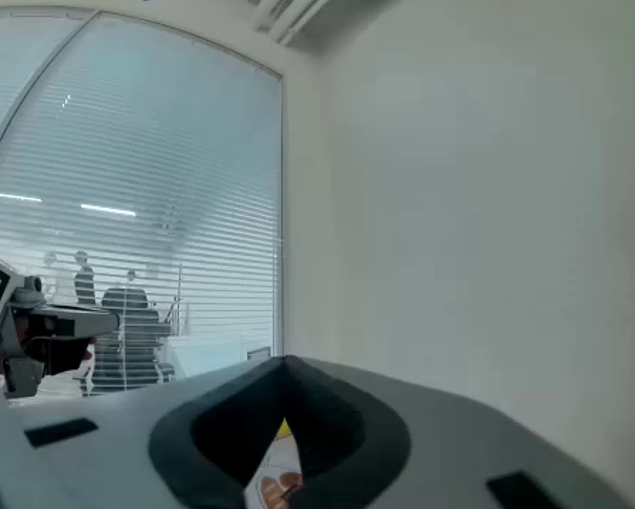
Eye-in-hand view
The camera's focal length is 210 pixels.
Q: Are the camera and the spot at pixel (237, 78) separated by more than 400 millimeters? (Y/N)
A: Y
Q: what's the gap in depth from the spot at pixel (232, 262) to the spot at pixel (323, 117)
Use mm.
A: Estimated 411 millimeters.
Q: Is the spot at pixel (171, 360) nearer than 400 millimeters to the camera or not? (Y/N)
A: N
